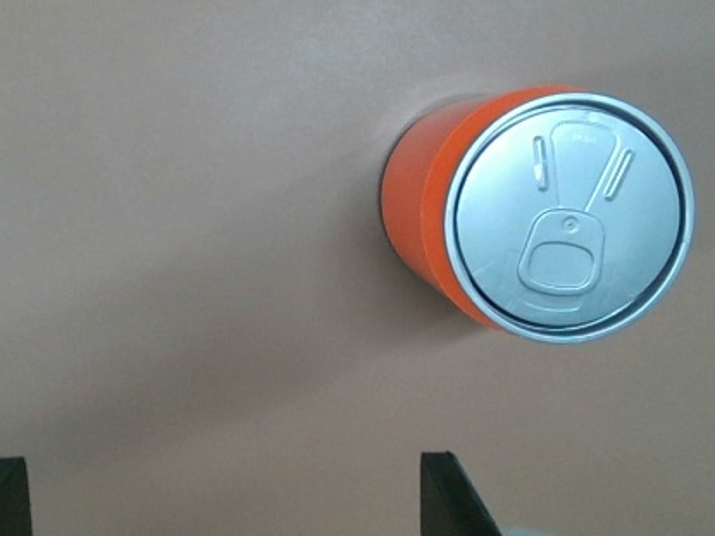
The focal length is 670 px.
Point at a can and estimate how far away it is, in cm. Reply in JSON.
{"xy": [538, 202], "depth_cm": 43.3}
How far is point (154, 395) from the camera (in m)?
0.659
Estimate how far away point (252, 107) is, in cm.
62.2
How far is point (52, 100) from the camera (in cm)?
62.2
